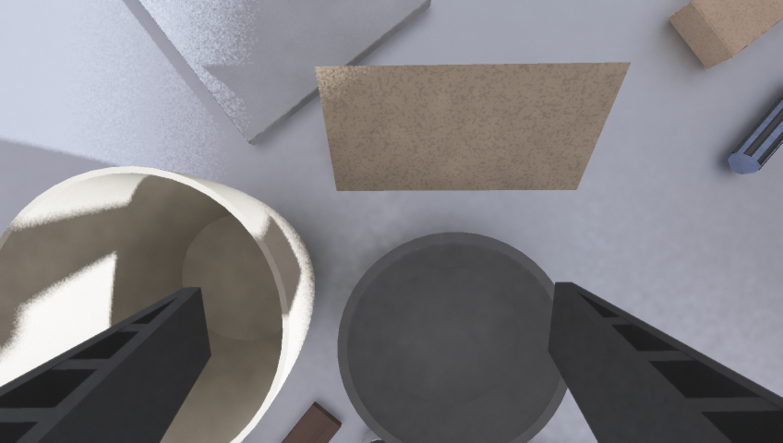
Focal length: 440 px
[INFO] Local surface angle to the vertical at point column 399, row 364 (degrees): 90
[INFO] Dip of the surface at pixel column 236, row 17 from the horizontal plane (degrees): 0
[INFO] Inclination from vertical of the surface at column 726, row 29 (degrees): 90
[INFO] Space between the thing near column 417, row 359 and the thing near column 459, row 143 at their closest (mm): 27
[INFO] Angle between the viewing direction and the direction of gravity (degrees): 3
